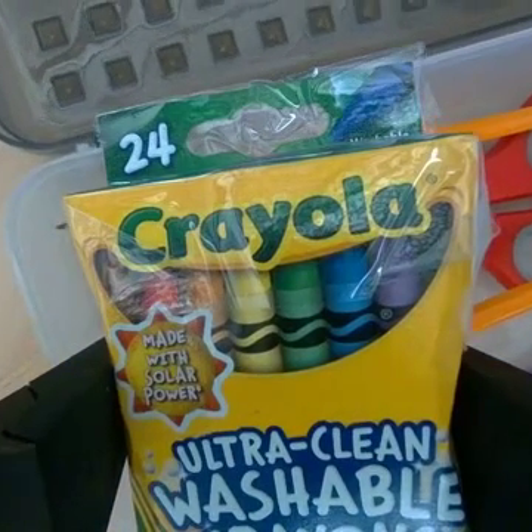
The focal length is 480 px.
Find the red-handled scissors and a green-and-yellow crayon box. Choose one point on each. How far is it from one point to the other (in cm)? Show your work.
Red-handled scissors: pixel (517, 179), depth: about 15.7 cm
Green-and-yellow crayon box: pixel (278, 272), depth: about 7.7 cm
Offset across the image: about 9.3 cm
Depth offset = 15.7 - 7.7 = 8.0 cm
Distance = sqrt(offset across the image^2 + depth offset^2) = sqrt(9.3^2 + 8.0^2) = 12.3 cm
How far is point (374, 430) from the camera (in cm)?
7.7
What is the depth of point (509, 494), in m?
0.071
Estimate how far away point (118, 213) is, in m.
0.079
